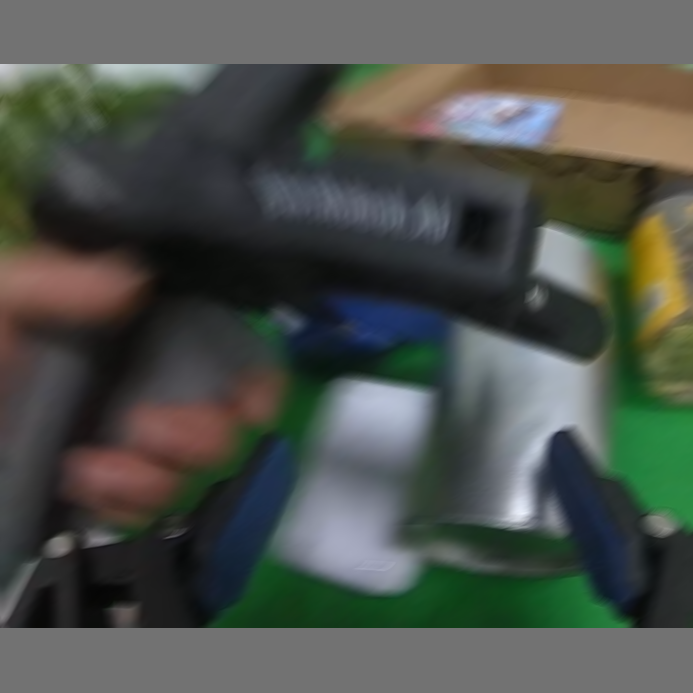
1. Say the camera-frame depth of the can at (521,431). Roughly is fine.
Approximately 15 centimeters.
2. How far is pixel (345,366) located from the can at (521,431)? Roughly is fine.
~17 centimeters
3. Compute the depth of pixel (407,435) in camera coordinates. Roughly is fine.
I'd say 24 centimeters.
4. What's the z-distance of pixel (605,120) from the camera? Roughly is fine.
Depth: 44 centimeters.
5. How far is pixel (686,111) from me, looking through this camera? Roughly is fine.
Approximately 40 centimeters.
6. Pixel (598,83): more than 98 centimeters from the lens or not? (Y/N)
N
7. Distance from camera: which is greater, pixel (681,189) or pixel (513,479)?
pixel (681,189)
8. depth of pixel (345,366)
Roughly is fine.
It's 30 centimeters away.
